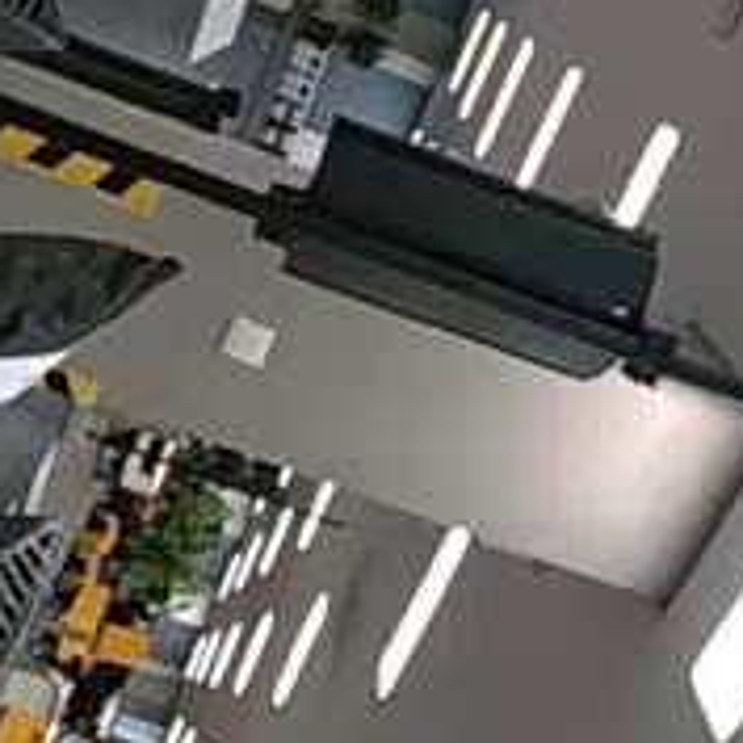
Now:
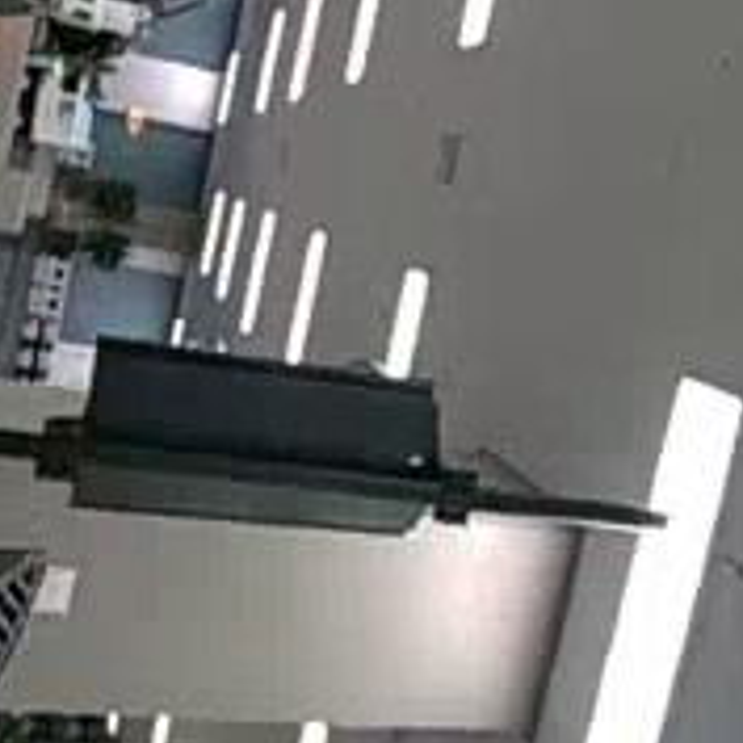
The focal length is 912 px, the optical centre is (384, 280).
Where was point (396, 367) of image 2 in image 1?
[624, 217]
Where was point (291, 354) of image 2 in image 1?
[521, 180]
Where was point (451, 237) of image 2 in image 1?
[713, 95]
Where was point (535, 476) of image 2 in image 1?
[739, 361]
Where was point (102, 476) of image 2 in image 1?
[314, 250]
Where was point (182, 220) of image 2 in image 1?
[442, 32]
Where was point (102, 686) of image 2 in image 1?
[280, 440]
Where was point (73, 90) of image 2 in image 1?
out of view
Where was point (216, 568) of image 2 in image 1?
[401, 365]
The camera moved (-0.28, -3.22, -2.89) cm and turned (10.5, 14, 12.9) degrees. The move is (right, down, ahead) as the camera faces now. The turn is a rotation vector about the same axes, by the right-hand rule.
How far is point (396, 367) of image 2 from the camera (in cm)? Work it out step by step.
In image 1: (624, 217)
Lens distortion: small
With the camera's turn undone = (624, 217) rotated by (-10.5, -14, -12.9) degrees = (396, 358)
Shift in y = 358 − 367 = -9 px, too small to triangulate
Depth ≈ 456.8 cm
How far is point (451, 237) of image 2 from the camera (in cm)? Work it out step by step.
In image 1: (713, 95)
Lens distortion: small
With the camera's turn undone = (713, 95) rotated by (-10.5, -14, -12.9) degrees = (446, 230)
Shift in y = 230 − 237 = -7 px, too small to triangulate
Depth ≈ 419.3 cm
